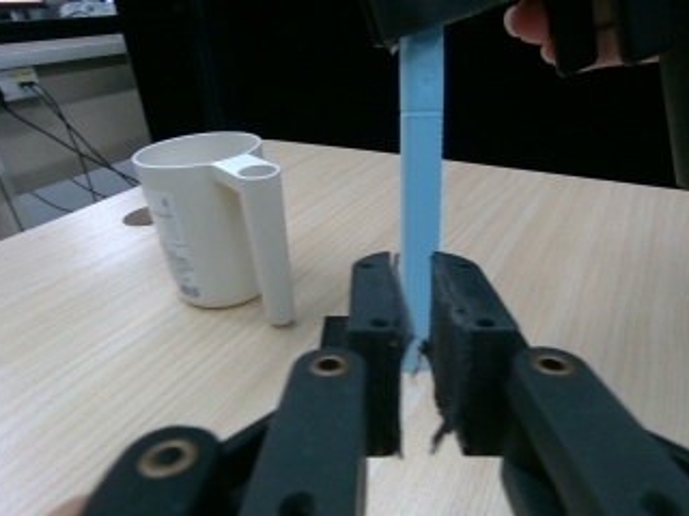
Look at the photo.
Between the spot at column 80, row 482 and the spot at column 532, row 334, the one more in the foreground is the spot at column 80, row 482.
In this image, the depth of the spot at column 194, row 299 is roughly 30.7 cm.
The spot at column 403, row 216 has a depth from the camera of 14.1 cm.
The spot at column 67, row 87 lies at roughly 147.6 cm from the camera.
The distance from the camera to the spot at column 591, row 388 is 6.3 cm.
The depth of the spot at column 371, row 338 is 7.6 cm.
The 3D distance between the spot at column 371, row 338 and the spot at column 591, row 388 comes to 3.3 cm.
